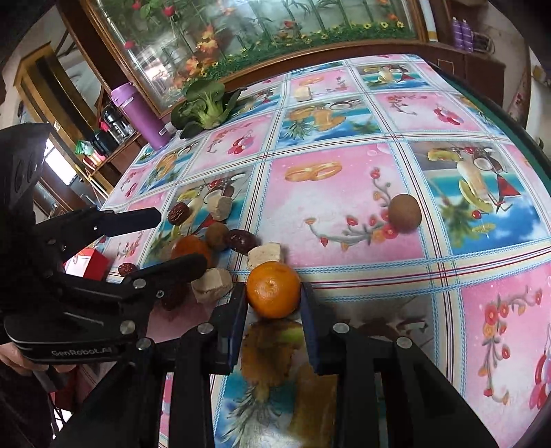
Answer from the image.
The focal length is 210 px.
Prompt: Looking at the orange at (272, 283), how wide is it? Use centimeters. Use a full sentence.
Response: A grasp on the orange at (272, 283) requires a jaw opening of about 3.0 cm.

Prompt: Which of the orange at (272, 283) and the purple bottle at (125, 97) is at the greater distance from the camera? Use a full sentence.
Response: Between the orange at (272, 283) and the purple bottle at (125, 97), the one lying at greater depth is the purple bottle.

